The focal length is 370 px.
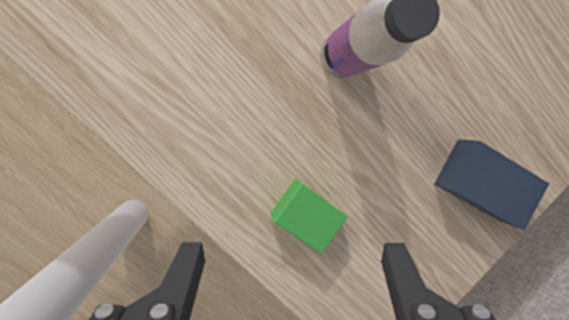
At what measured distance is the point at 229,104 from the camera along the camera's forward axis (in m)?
0.343

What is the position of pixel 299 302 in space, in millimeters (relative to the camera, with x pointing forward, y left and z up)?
(375, -17, -146)

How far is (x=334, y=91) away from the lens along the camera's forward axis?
0.357 m

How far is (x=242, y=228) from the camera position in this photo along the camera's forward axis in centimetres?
35.8

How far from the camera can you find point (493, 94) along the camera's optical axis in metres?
0.385

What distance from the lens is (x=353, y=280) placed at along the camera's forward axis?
382mm

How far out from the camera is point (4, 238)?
3.683 ft

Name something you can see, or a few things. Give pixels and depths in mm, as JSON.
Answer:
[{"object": "block", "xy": [307, 216], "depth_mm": 332}, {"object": "bottle", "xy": [380, 32], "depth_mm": 235}]

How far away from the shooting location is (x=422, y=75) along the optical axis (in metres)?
0.370

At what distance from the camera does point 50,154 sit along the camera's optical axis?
1.117 metres

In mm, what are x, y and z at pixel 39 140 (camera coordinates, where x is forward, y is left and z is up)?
(1108, 725, 58)

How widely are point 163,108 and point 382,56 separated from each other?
19.7cm
